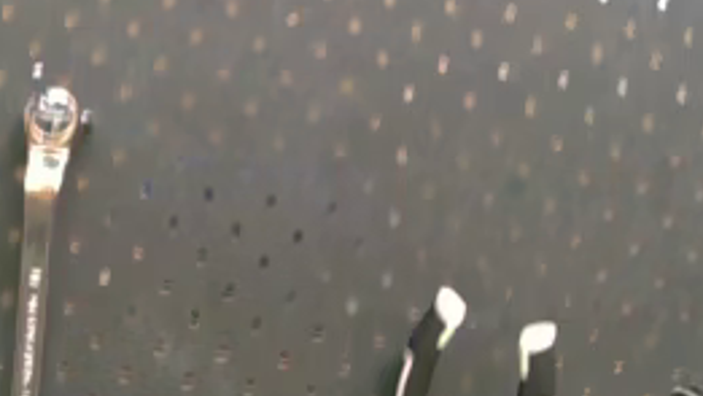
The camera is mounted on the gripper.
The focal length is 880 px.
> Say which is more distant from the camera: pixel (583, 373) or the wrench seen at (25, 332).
pixel (583, 373)
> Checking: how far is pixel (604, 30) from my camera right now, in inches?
about 14.9 in
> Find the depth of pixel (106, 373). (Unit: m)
about 0.356 m
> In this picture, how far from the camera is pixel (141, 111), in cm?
about 34.6 cm
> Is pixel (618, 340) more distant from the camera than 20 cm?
yes
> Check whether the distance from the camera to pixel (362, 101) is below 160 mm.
no
